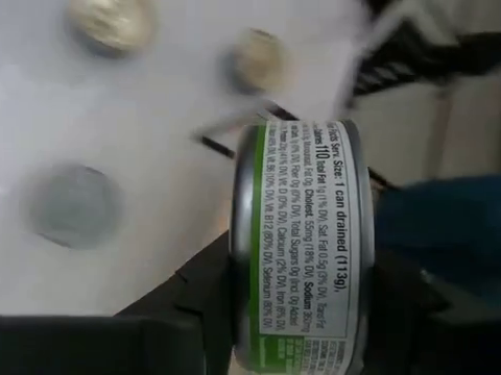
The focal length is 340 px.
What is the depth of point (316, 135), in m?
0.10
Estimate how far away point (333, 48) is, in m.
0.63
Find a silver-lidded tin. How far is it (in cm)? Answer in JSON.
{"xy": [302, 209], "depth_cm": 8.3}
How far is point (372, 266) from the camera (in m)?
0.08
